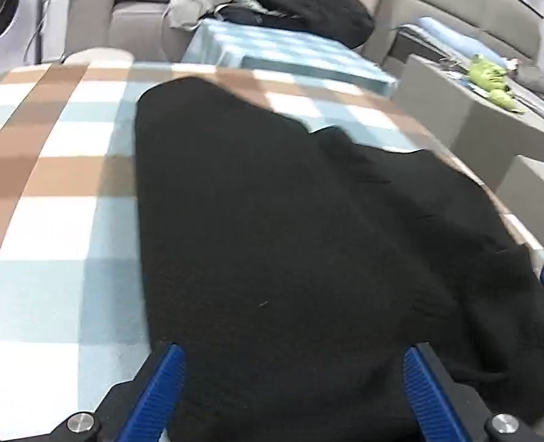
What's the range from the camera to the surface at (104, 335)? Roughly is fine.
8 inches
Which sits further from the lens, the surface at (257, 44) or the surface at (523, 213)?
the surface at (257, 44)
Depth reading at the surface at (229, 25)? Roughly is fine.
59 inches
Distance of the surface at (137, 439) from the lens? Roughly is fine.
3 inches
